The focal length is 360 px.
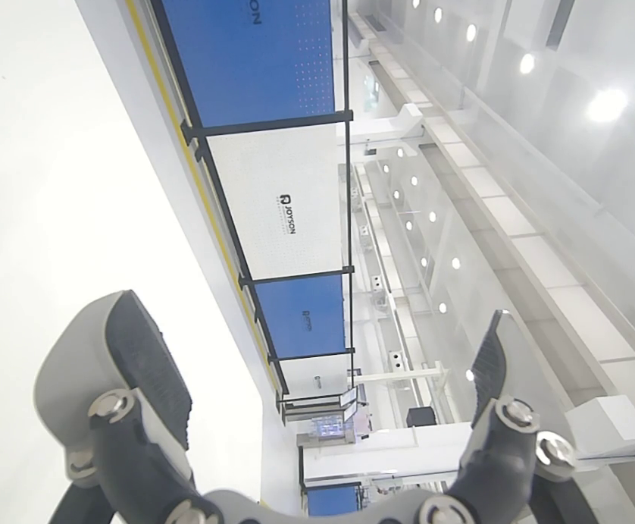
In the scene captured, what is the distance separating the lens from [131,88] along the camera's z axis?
5.657ft

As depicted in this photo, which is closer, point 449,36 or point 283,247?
point 283,247

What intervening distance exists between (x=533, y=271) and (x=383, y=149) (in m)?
4.337

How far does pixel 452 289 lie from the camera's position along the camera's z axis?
231.18 inches

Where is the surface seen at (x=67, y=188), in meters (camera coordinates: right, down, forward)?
(-0.217, -0.064, 0.303)

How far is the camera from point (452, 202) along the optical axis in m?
6.027

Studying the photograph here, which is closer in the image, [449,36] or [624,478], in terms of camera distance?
[624,478]

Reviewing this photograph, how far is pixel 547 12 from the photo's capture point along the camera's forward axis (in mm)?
4522

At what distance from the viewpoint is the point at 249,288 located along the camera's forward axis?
298.5 centimetres

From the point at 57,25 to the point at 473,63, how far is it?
6.999 metres

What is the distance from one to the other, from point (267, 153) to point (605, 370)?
12.050 feet

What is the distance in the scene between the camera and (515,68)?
5.132m

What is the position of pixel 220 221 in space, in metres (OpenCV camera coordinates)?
(-0.741, -0.299, 2.662)

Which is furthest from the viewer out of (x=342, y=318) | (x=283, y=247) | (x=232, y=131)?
(x=342, y=318)

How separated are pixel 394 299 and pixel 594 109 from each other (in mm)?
3925

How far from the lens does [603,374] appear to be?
3202 millimetres

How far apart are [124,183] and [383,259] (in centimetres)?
675.8

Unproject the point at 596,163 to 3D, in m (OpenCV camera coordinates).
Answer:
(3.136, -1.106, 3.946)

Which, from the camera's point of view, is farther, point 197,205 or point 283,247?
point 283,247

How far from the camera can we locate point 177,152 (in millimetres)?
2195

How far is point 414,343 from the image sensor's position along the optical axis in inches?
241.72

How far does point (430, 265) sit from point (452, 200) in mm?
1247

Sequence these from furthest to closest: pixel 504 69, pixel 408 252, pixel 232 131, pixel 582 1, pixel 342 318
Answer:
pixel 408 252 → pixel 504 69 → pixel 582 1 → pixel 342 318 → pixel 232 131
